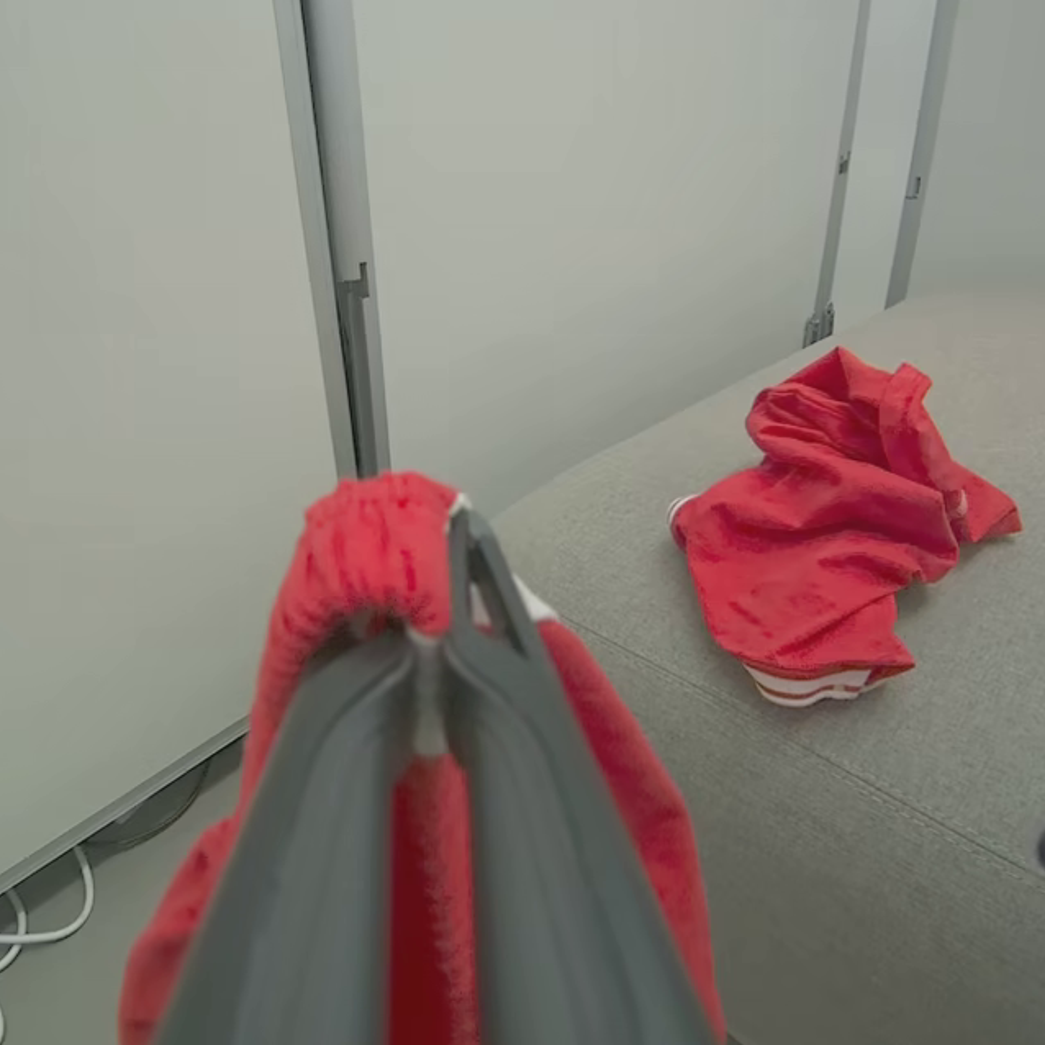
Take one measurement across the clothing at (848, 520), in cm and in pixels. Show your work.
Physical size ≈ 16.8 cm
Edges: (705, 620), (948, 452)
Apparent size = √((948 - 705)² + (620 - 452)²) = 295 px
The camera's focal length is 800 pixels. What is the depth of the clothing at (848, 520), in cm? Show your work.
Depth = focal length × physical size / apparent size = 800 × 16.8 / 295 = 45.6 cm
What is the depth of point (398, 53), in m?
0.721
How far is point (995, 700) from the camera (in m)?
0.401
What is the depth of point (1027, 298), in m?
0.982
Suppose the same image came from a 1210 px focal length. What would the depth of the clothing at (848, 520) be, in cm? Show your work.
Depth = focal length × physical size / apparent size = 1210 × 16.8 / 295 = 68.9 cm
